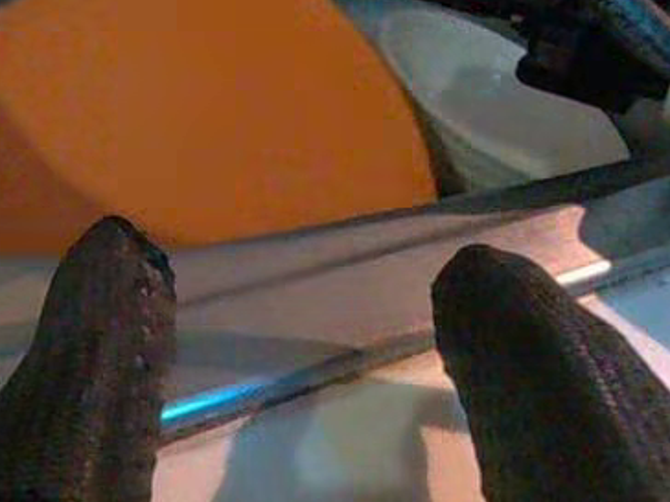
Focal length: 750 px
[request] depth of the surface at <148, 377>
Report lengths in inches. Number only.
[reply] 3.1
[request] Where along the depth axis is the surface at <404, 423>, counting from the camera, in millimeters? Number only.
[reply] 118
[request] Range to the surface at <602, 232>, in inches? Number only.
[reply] 5.7
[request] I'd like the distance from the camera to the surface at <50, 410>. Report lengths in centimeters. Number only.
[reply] 6.4
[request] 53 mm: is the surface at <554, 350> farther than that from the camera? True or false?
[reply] True.
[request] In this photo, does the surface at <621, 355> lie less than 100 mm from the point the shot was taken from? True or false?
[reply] True.
